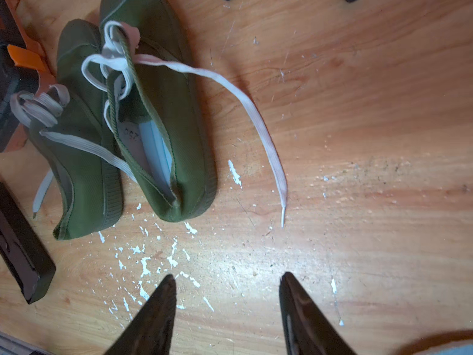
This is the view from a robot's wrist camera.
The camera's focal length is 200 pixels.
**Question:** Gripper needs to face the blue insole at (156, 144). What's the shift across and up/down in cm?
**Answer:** left 8.6 cm and up 0.6 cm

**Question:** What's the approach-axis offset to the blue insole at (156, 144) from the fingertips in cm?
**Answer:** ~15.6 cm

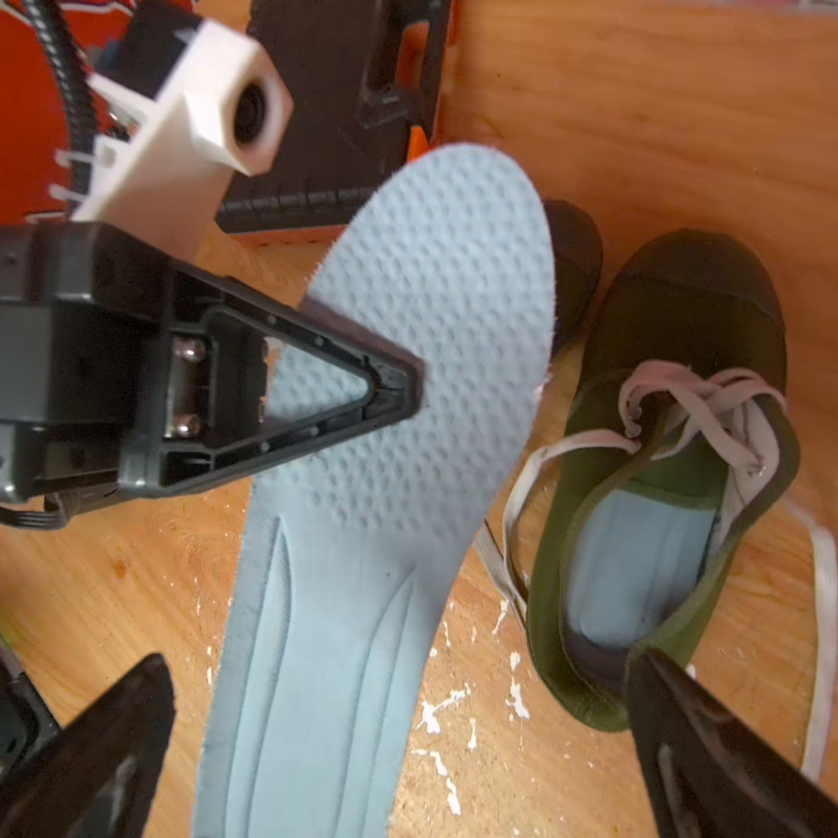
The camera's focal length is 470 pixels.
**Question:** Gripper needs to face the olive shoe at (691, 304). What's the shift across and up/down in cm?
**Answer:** right 15.8 cm and up 1.9 cm

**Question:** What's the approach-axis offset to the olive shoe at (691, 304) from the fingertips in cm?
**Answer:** ~19.7 cm

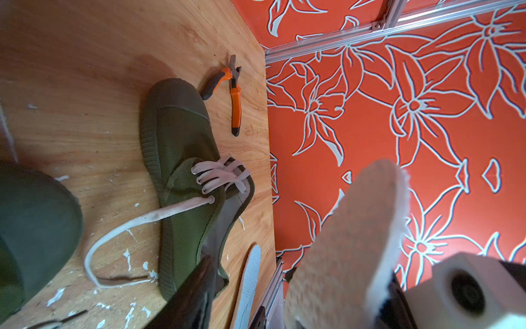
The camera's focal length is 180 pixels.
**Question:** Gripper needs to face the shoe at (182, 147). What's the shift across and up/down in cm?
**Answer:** left 9.3 cm and up 0.6 cm

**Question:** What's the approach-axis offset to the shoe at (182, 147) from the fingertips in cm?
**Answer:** ~12.5 cm

